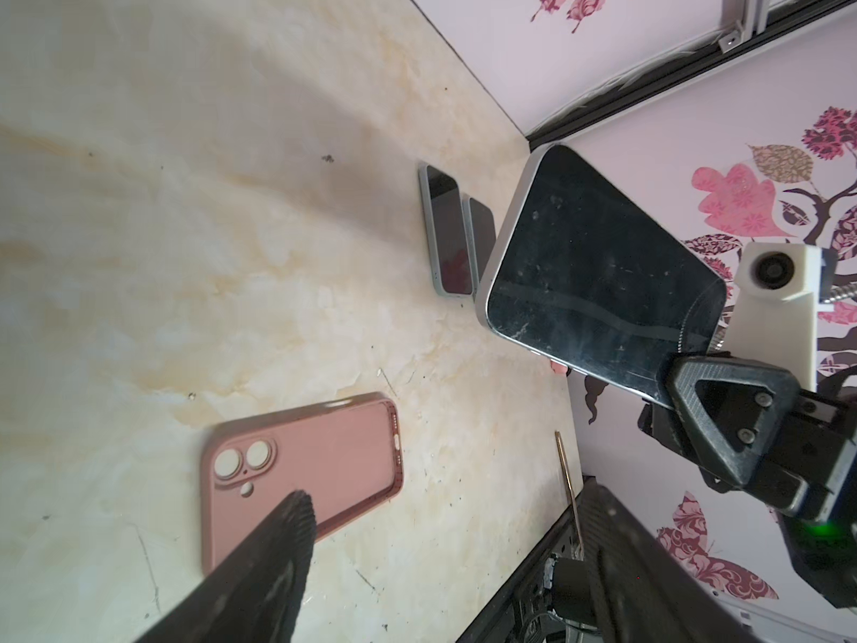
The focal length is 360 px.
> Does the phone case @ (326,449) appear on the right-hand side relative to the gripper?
no
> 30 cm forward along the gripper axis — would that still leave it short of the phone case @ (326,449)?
no
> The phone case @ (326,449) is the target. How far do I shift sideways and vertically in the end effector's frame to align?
left: 8.3 cm; down: 11.4 cm
